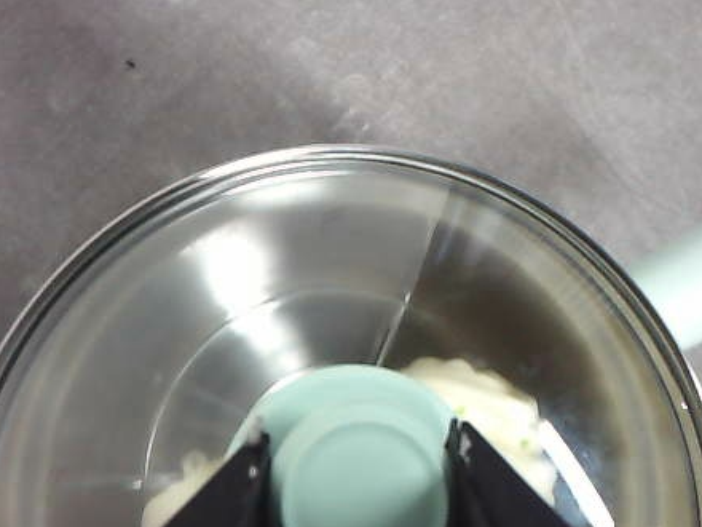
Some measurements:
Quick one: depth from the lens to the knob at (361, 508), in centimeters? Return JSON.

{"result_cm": 10.4}

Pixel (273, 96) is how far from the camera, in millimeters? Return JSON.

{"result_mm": 328}

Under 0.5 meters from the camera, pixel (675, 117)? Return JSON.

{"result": true}

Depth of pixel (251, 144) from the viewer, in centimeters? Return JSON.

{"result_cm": 32.3}

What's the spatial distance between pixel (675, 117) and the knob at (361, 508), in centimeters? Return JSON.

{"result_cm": 30.0}

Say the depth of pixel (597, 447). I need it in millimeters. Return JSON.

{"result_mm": 161}

